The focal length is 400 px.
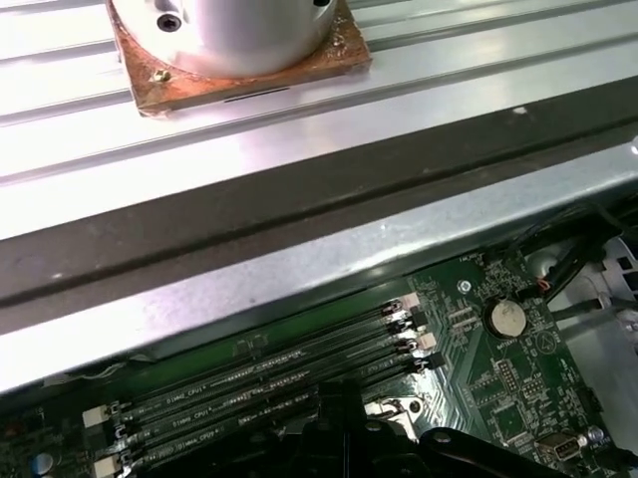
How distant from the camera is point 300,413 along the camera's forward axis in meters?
0.19

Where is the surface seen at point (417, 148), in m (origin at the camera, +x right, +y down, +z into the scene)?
(0.016, -0.015, 0.061)

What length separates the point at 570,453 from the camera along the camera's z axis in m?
0.19

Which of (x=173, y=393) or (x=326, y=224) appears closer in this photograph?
(x=326, y=224)

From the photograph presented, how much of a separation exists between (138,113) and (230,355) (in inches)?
6.32

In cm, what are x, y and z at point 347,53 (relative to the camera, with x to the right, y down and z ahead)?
(2.1, -12.9, 26.7)

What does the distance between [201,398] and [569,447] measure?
17.8cm

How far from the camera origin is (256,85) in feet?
0.83

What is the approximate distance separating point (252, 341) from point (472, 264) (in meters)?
0.13

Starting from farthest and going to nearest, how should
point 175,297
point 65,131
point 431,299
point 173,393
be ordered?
point 65,131 → point 431,299 → point 173,393 → point 175,297

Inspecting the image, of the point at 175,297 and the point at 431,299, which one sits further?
the point at 431,299

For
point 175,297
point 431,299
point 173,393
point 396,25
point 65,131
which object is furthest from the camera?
point 396,25

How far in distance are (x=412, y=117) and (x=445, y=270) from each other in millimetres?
114

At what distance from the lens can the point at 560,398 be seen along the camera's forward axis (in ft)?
0.69

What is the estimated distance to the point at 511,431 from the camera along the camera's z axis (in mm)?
200

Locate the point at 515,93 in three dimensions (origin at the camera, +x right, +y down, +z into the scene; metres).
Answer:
(0.146, -0.110, 0.287)

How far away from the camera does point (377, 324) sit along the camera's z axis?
0.664ft

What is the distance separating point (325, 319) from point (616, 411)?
180 mm

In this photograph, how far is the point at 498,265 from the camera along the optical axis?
0.739 feet

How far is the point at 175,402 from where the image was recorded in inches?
7.09

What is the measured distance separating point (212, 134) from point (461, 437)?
0.21 meters

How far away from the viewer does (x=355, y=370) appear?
0.643 ft
